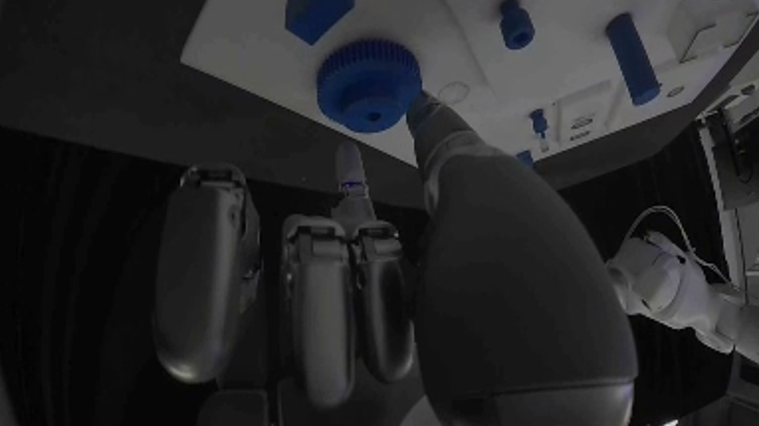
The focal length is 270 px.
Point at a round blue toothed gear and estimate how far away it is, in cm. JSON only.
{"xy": [365, 84], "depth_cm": 12.9}
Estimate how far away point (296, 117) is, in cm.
17.8
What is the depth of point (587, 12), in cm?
10.3
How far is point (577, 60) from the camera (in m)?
0.14
